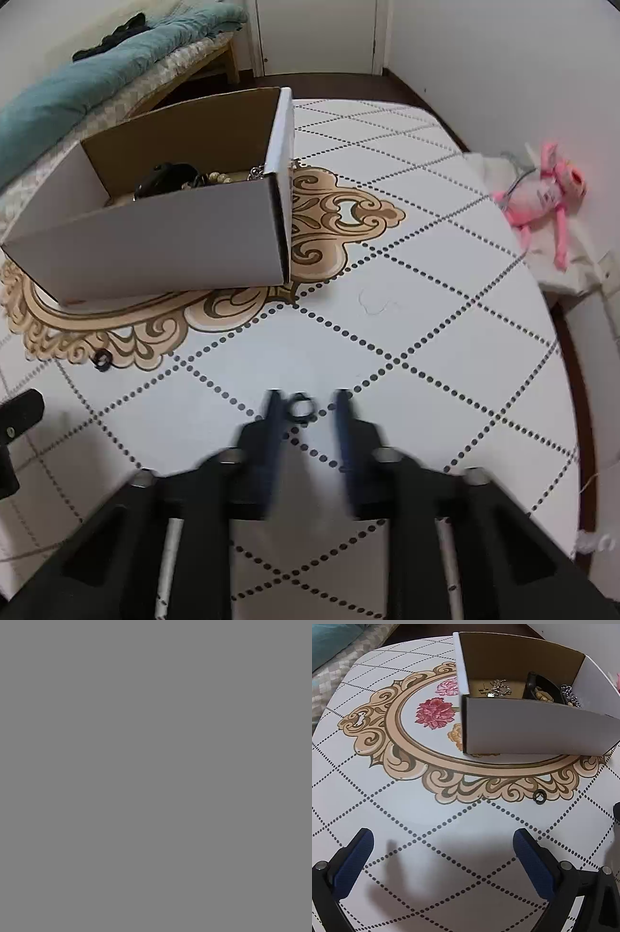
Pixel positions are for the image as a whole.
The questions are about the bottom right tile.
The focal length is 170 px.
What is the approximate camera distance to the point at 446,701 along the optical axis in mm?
182

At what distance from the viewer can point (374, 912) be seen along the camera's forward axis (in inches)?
3.91

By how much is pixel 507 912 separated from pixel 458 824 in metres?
0.09

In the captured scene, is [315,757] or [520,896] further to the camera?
[315,757]

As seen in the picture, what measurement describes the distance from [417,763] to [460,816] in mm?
63

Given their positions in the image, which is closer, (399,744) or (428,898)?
(428,898)

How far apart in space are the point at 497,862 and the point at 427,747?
12.1 centimetres

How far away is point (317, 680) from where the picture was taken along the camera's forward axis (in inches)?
8.02

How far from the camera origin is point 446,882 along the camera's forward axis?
116 mm

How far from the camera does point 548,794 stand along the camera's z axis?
14.4cm

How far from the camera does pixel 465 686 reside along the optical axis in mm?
93

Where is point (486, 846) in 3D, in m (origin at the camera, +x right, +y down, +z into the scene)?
(0.017, 0.054, 0.127)

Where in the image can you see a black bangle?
(534,798)

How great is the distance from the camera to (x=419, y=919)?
101mm

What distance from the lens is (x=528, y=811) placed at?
0.452 feet

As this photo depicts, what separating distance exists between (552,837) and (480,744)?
4.08 inches

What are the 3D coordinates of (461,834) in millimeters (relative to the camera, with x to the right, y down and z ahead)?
(-3, 45, 130)

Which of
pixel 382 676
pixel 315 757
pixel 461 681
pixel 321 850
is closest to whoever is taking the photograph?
pixel 461 681
